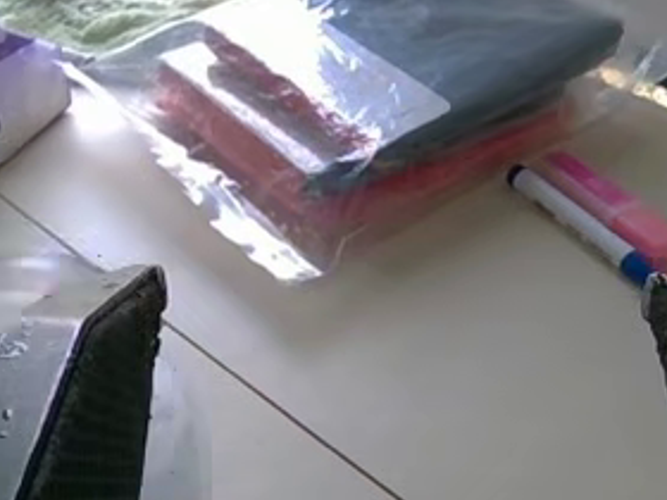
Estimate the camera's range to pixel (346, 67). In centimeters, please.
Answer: 54.1 centimeters
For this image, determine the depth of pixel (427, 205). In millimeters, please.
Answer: 536 millimeters
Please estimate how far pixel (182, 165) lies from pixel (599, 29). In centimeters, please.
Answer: 27.8 centimeters
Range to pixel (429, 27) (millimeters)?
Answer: 584 millimeters
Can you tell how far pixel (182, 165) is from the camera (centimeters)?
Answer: 52.0 centimeters
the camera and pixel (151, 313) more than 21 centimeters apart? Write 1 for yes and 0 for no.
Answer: 0
